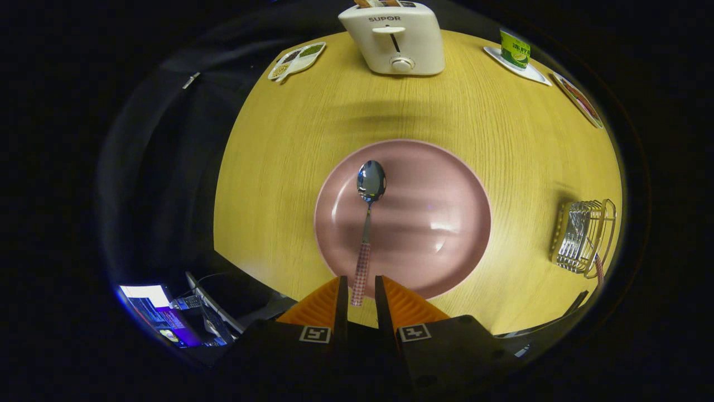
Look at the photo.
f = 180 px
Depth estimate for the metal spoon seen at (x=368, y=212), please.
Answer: About 23.5 cm.
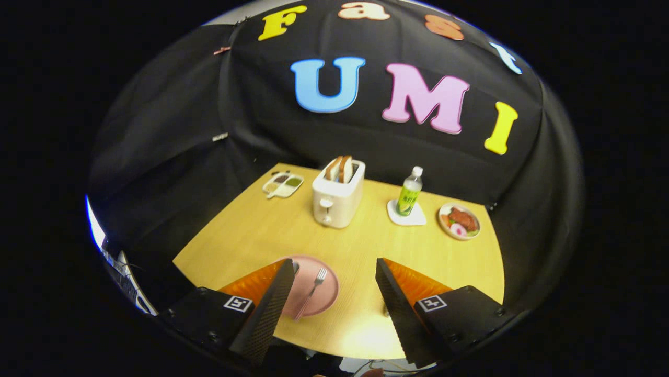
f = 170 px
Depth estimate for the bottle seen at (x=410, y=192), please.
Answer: About 52.9 cm.
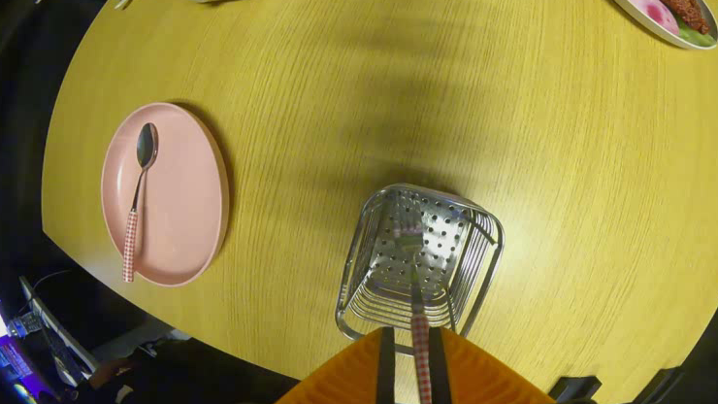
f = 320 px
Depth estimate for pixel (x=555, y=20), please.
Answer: About 20.9 cm.
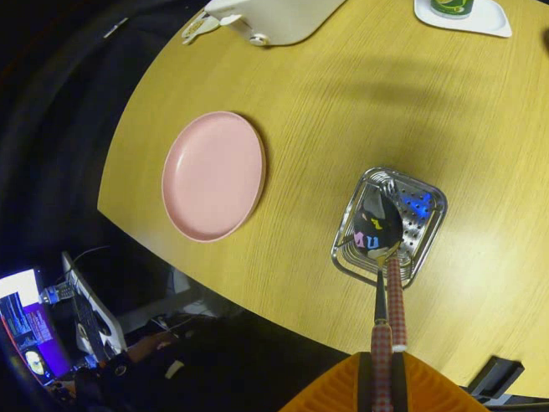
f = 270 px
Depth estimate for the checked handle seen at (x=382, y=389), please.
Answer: About 9.2 cm.
